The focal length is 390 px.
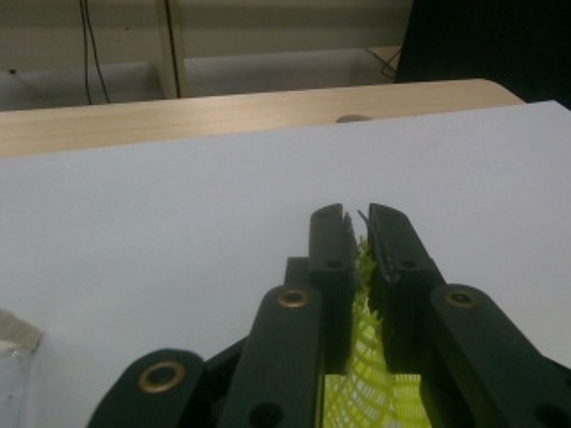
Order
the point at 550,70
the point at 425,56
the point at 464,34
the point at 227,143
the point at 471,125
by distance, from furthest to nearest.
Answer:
the point at 425,56
the point at 464,34
the point at 550,70
the point at 471,125
the point at 227,143

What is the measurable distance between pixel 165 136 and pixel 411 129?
8.93 inches

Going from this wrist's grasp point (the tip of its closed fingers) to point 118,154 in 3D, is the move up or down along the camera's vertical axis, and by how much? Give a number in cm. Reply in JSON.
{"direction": "up", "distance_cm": 5.2}

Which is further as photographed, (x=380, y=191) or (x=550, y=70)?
(x=550, y=70)

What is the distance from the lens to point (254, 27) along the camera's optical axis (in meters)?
1.40

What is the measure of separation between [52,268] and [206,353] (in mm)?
102

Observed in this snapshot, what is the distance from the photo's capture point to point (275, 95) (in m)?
0.43

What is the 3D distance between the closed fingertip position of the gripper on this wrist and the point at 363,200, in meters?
0.18

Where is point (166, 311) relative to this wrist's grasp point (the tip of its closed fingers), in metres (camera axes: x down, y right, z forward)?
(0.044, -0.081, 0.098)

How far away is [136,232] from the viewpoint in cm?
24.7

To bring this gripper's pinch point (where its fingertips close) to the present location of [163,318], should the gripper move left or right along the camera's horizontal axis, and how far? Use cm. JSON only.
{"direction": "left", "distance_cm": 8.2}

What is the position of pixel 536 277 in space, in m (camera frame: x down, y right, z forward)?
(0.042, 0.166, 0.242)

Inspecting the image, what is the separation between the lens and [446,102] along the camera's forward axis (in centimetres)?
45.0

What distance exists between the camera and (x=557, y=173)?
327 mm

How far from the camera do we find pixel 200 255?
0.24m

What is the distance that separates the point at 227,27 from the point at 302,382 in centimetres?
149.3

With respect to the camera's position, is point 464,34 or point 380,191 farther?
point 464,34

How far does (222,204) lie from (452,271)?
159 millimetres

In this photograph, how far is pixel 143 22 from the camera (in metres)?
1.26

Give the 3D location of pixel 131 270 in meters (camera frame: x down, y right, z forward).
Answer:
(0.032, -0.087, 0.227)

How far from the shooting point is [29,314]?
20.4 centimetres

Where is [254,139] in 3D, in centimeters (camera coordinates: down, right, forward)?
(-6.1, -2.5, 32.5)

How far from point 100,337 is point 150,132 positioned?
8.39 inches

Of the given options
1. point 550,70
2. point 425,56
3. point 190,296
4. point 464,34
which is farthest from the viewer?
point 425,56

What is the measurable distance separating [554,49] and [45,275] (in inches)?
37.74

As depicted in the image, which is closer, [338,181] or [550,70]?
[338,181]

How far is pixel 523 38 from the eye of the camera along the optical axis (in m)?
0.83
